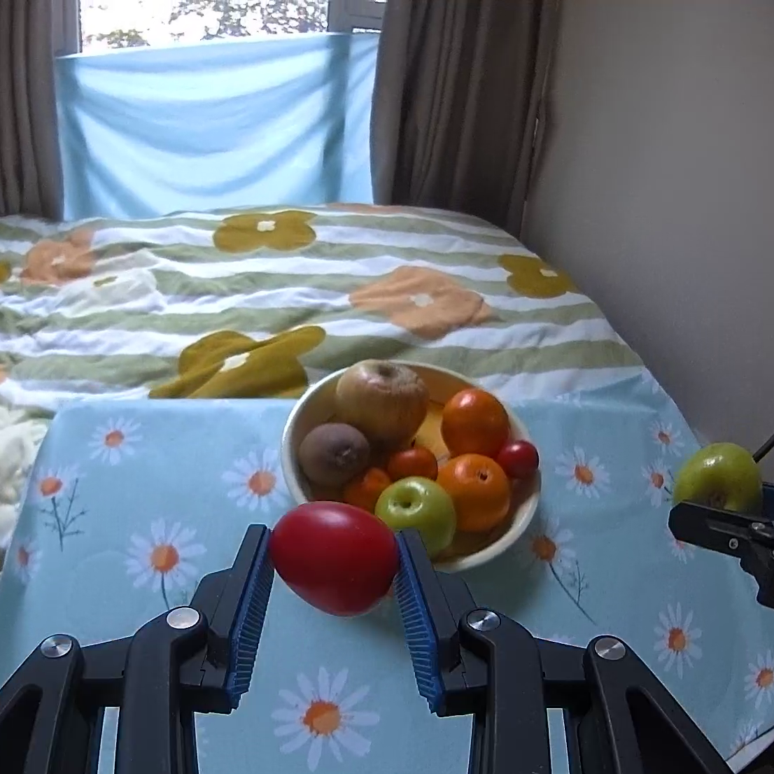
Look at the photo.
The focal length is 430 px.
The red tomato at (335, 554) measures 0.03 metres across.
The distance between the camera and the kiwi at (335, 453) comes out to 0.29 metres.
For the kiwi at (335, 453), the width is 0.05 metres.
